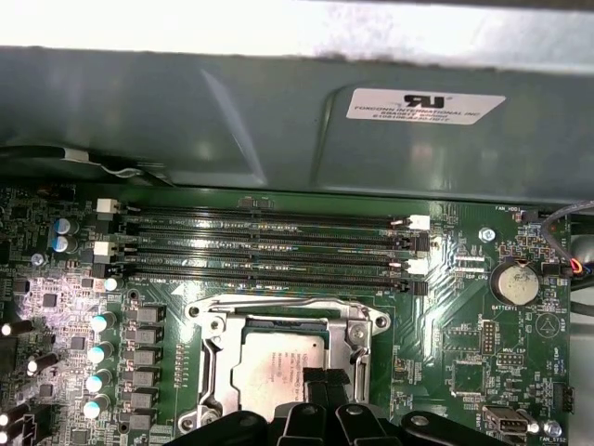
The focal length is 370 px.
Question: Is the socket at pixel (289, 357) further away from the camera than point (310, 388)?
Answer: Yes.

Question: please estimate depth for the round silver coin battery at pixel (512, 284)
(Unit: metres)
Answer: Approximately 0.179m.

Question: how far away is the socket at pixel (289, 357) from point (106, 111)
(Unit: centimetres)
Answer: That's roughly 13.0cm.

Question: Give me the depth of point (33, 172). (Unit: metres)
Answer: 0.170m, roughly.

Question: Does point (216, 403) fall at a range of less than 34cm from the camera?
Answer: Yes.

